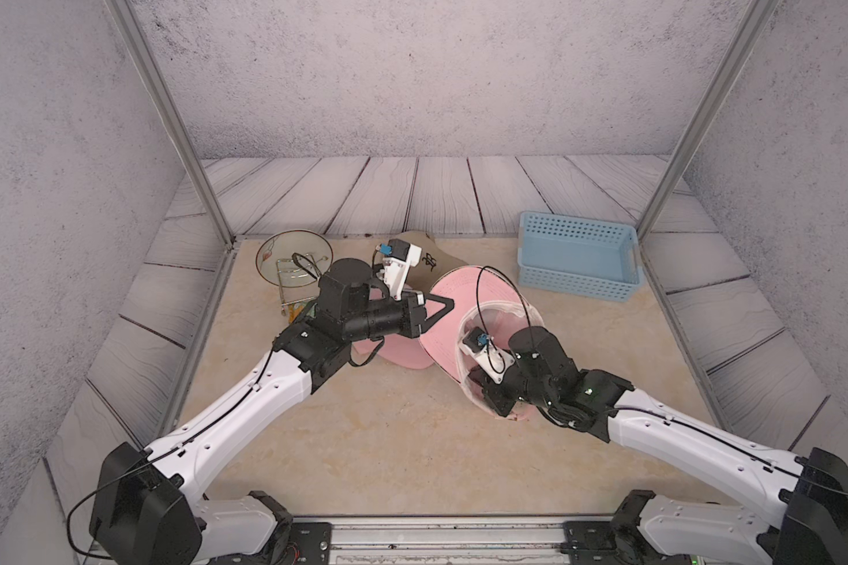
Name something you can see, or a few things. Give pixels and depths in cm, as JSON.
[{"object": "aluminium base rail", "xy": [308, 556], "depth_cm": 73.2}]
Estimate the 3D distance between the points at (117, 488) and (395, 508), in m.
0.51
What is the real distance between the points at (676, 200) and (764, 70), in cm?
35.3
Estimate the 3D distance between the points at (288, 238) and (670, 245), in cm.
96.8
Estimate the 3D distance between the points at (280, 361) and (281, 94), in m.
0.67
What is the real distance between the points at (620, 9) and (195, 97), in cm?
88.9
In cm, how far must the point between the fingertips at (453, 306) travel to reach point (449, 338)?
5.2
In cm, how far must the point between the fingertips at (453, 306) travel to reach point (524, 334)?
12.2
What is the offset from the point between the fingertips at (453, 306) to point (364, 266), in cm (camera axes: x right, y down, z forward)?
-13.2, -6.4, -11.3
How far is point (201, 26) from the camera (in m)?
0.85
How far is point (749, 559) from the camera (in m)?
0.49
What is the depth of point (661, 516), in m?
0.61
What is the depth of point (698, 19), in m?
0.85
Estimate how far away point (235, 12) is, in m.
0.84
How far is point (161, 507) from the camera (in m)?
0.39
